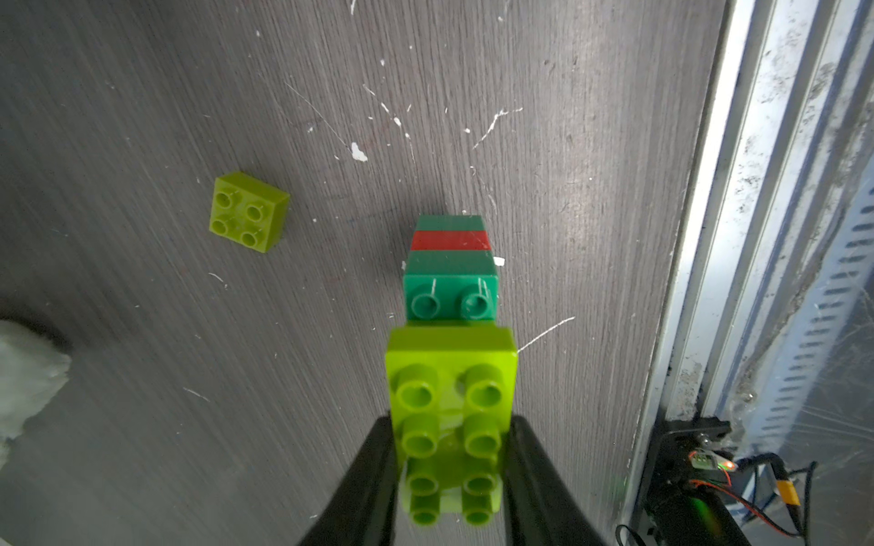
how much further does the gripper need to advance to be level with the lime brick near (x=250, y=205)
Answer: 10 centimeters
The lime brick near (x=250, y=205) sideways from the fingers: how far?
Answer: left: 11 centimeters
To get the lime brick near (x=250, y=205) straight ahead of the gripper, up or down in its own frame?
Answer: up
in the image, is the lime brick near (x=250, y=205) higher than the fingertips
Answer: yes
